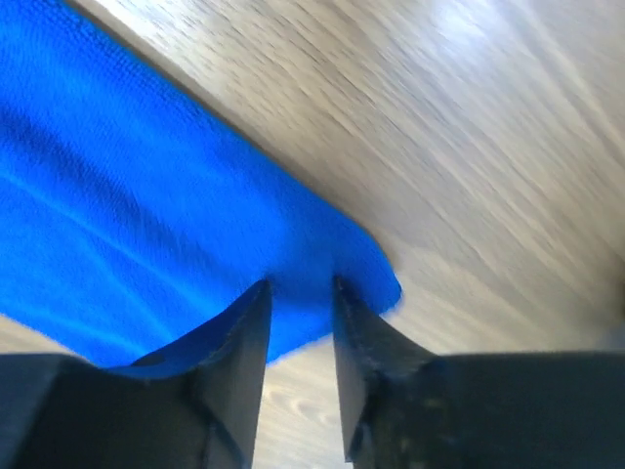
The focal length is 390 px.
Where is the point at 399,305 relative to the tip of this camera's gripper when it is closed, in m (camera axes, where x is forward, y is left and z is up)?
(0.024, -0.043, -0.011)

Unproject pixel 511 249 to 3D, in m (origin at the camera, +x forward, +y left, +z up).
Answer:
(0.149, -0.077, -0.005)

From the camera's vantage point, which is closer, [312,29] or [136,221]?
[312,29]

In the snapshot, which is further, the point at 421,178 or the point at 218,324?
the point at 421,178

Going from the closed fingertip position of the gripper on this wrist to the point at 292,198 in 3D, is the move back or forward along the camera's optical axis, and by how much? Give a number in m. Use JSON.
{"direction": "back", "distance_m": 0.020}

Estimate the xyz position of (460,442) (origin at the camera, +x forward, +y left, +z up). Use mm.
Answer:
(29, -11, -16)

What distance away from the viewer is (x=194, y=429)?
57 millimetres

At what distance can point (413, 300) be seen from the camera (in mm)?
171

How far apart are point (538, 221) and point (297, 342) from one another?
11.0 cm

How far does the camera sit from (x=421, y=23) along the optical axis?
0.100m

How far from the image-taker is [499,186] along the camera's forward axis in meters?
0.131

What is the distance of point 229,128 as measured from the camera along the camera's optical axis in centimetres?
12.0

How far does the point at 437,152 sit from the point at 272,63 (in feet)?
0.190

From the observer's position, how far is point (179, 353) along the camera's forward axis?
0.079 meters

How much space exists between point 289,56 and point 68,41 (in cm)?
5.7

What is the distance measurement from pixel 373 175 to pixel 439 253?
46mm

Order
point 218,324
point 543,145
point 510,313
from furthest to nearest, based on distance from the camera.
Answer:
point 510,313
point 543,145
point 218,324

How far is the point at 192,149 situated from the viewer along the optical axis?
11.2cm

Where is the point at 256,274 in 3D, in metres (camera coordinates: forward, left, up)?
(0.146, 0.022, -0.014)

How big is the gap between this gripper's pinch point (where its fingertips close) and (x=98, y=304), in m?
0.097

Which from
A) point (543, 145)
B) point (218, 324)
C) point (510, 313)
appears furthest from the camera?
point (510, 313)

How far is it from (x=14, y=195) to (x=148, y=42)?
8.5 centimetres

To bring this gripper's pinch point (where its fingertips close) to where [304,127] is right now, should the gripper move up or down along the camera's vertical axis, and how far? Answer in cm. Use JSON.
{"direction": "up", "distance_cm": 5.3}

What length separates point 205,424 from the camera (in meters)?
0.055

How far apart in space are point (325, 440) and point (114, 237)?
8.18 inches

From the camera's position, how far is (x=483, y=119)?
11.6cm

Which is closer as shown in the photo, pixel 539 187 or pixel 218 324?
pixel 218 324
